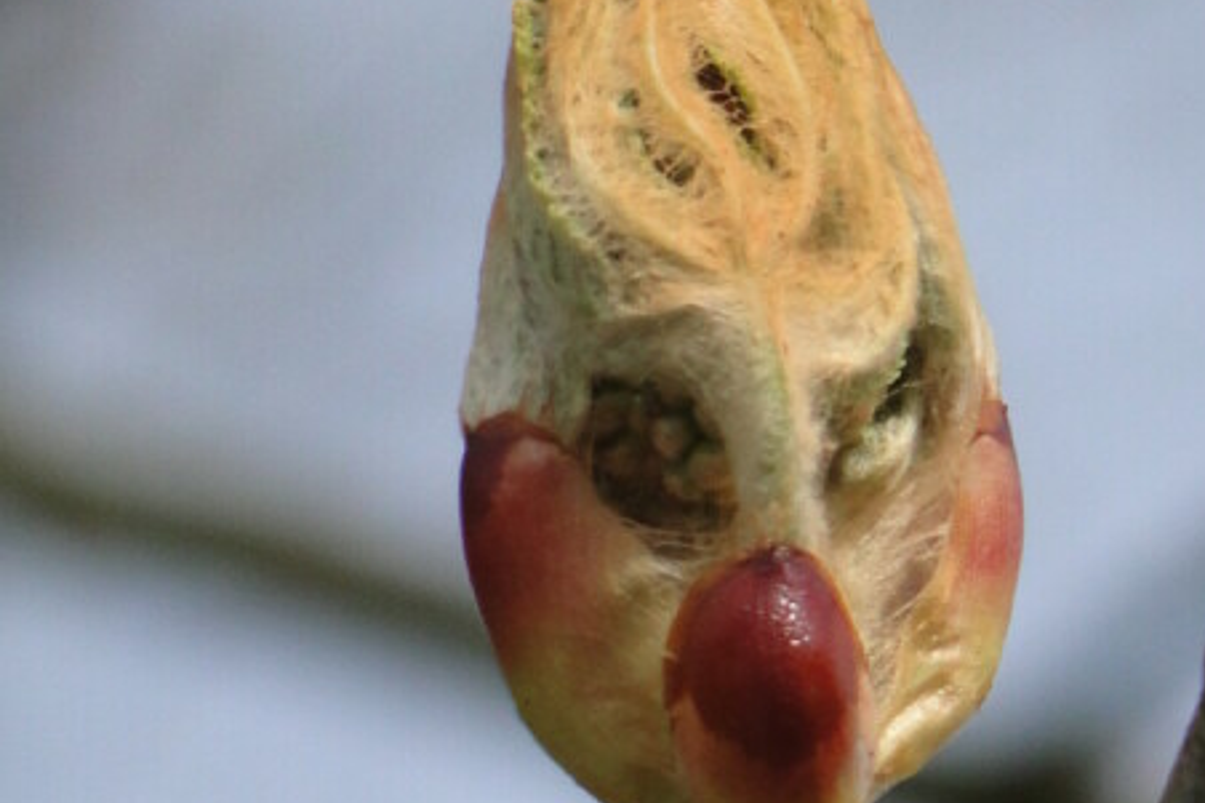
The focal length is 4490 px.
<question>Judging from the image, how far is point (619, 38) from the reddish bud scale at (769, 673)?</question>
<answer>Best guess: 3.6 centimetres.</answer>
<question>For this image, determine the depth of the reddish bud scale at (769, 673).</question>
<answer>It's roughly 20.1 centimetres from the lens.</answer>
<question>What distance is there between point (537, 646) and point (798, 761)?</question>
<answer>~1.4 centimetres</answer>
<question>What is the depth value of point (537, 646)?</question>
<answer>Looks like 20.7 centimetres.</answer>
